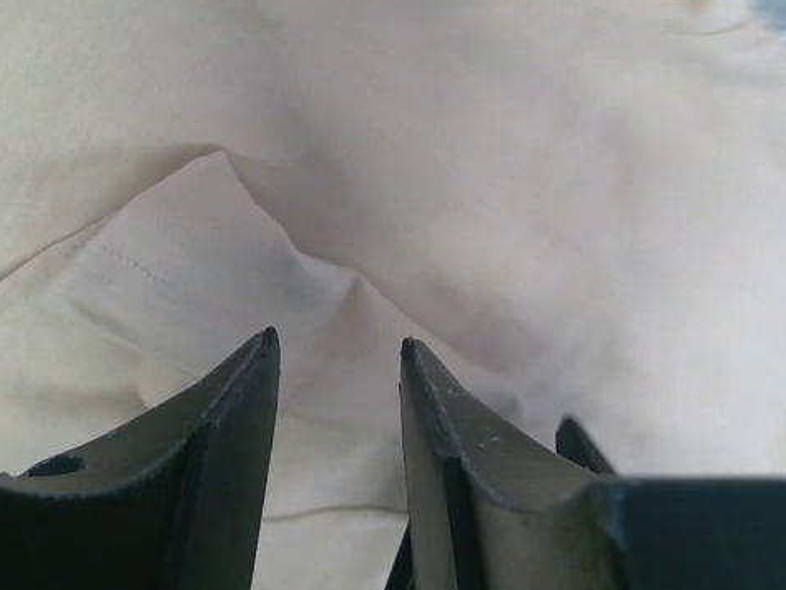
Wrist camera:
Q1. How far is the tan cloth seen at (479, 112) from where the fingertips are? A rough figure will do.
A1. ~4in

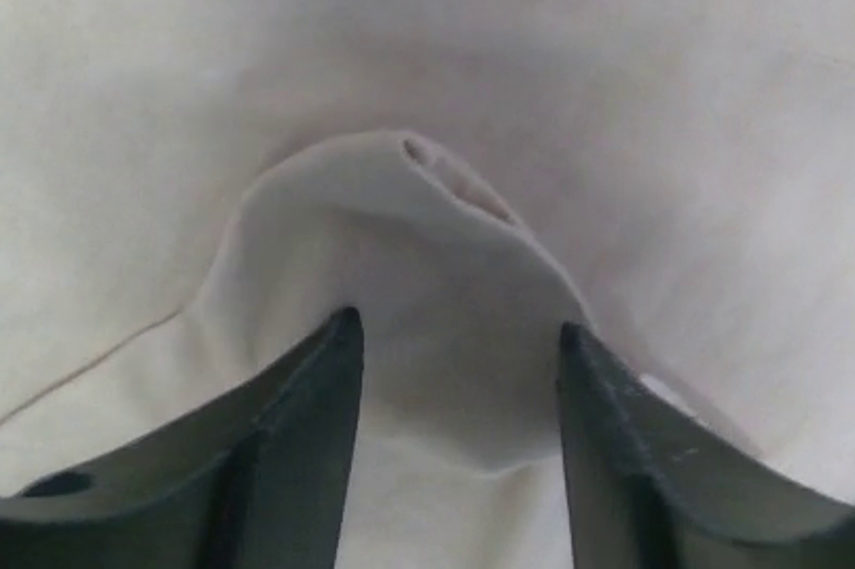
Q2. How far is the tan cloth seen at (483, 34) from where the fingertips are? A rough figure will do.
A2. ~2in

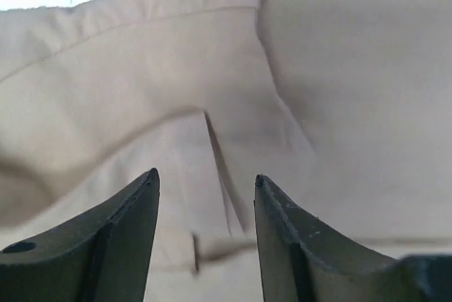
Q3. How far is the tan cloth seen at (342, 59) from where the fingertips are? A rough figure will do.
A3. ~5in

